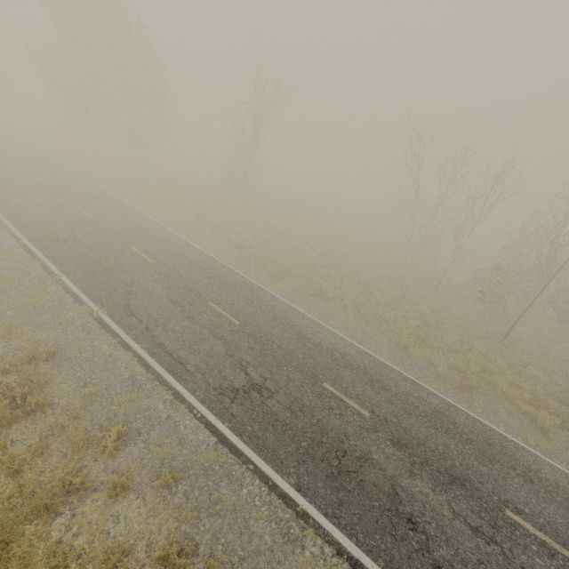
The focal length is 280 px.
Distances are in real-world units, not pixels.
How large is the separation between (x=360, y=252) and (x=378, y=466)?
792 inches

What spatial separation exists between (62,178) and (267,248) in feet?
51.8

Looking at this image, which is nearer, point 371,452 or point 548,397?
point 371,452

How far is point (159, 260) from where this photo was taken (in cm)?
1428

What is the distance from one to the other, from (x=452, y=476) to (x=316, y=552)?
185 inches

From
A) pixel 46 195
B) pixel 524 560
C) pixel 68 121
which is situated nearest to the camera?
pixel 524 560

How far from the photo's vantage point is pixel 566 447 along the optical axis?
36.7ft

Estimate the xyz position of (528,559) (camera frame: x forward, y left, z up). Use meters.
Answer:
(6.86, -5.88, -6.63)

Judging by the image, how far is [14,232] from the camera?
42.9ft

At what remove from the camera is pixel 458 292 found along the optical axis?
78.1ft

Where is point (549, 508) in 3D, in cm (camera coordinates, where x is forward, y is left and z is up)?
(827, -771, -650)

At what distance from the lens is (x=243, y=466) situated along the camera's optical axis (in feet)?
23.3

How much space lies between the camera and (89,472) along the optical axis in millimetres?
6137

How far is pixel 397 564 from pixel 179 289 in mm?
11222

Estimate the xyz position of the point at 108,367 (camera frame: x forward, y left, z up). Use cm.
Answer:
(850, 525, -248)

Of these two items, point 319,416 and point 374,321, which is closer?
point 319,416

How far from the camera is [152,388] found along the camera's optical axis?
27.2 ft

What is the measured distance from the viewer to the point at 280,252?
19703 mm

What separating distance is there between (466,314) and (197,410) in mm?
19796

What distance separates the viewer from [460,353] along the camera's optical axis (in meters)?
15.4

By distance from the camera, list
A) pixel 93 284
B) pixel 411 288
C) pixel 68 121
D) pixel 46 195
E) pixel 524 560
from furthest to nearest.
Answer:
1. pixel 68 121
2. pixel 411 288
3. pixel 46 195
4. pixel 93 284
5. pixel 524 560

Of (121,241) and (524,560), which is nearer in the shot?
(524,560)
